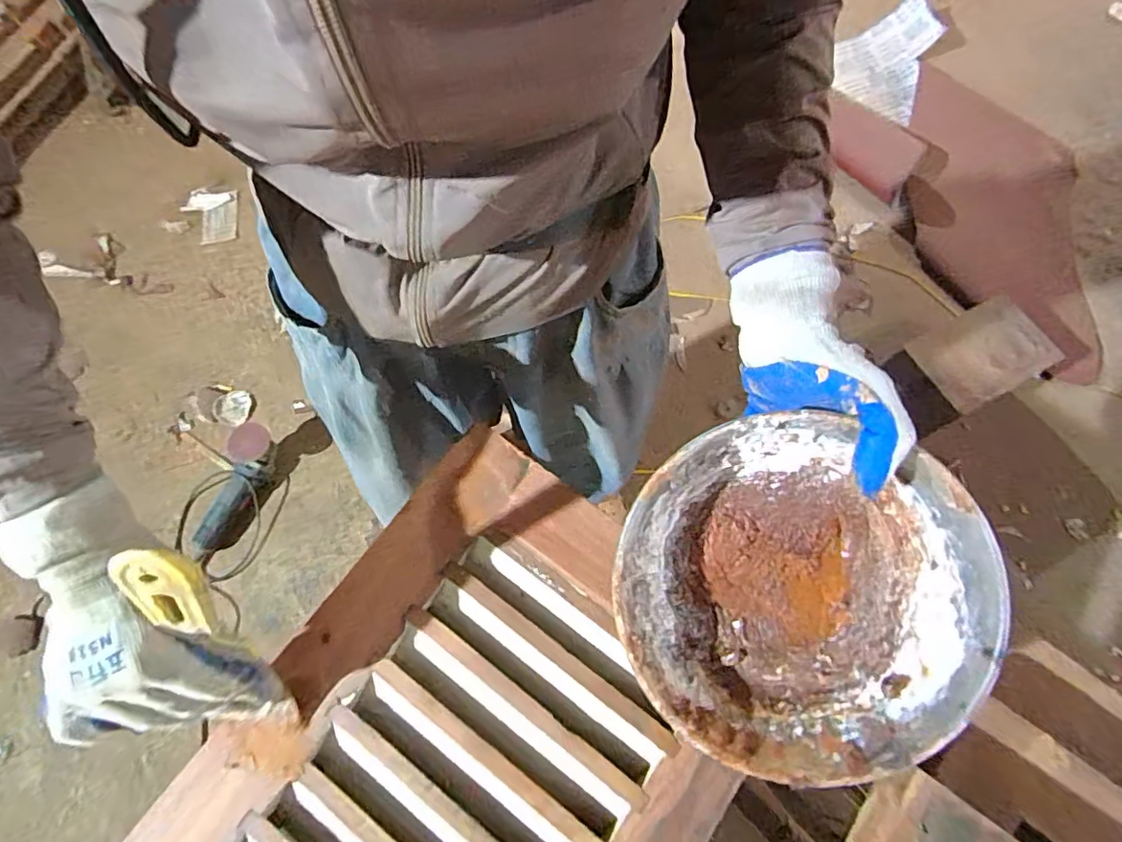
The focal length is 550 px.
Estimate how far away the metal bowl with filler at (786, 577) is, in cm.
35.3
